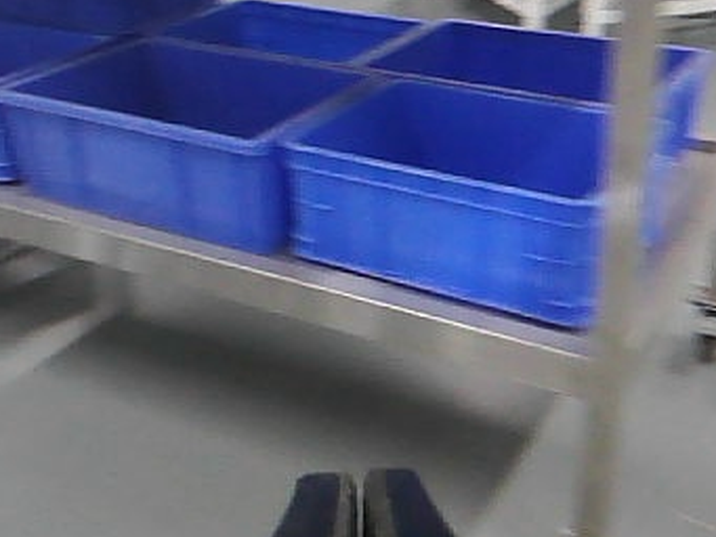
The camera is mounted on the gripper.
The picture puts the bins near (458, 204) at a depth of 1.2 m.
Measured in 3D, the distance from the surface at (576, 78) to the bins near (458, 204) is 0.6 m.
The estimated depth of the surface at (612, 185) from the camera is 1.0 m.
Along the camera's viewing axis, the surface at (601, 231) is 1.1 m out.
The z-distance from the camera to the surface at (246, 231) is 1.4 m.
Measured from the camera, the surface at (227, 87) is 1.7 m away.
